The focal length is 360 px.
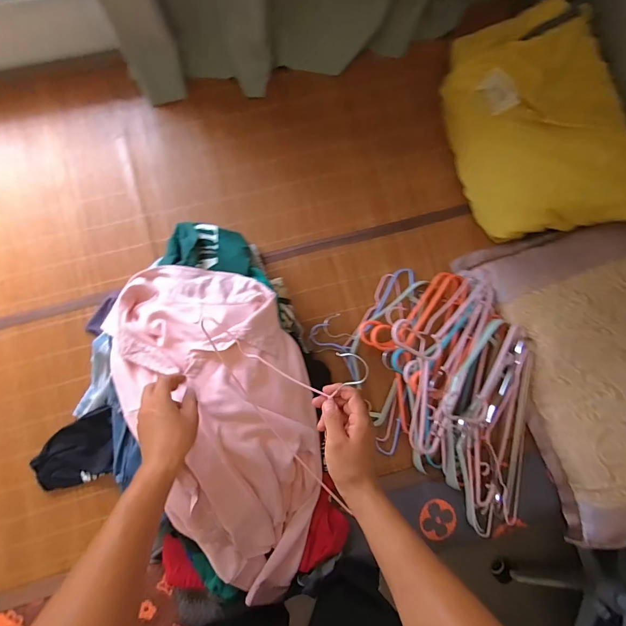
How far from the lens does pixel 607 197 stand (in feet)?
2.55

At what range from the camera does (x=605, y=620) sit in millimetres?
1050

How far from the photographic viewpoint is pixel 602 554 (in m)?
1.11

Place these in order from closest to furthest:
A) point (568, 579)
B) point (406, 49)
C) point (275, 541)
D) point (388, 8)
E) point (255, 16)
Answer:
point (275, 541)
point (255, 16)
point (388, 8)
point (406, 49)
point (568, 579)

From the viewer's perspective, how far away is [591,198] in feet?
2.59

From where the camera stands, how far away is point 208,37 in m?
0.86

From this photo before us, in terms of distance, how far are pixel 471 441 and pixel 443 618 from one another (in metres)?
0.47

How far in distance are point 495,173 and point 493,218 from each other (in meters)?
0.10

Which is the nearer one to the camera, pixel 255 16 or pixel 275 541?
pixel 275 541

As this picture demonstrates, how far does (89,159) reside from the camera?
0.92 meters

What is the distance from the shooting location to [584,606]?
1118 millimetres

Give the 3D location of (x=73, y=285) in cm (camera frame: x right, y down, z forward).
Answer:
(-56.1, -6.2, 84.9)

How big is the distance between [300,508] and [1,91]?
1266mm

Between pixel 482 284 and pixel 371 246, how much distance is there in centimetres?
27.8

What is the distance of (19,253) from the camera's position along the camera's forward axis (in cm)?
86.4

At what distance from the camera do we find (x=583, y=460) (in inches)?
30.73

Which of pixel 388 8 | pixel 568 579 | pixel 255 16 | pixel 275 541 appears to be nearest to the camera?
pixel 275 541

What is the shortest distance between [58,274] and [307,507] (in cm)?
77.4

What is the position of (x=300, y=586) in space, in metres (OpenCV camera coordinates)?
(-0.027, 0.573, 0.730)

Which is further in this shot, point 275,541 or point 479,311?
point 479,311

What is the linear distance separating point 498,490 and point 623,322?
1.495 ft

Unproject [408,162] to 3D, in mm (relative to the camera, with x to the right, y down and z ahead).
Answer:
(239, -374, 941)
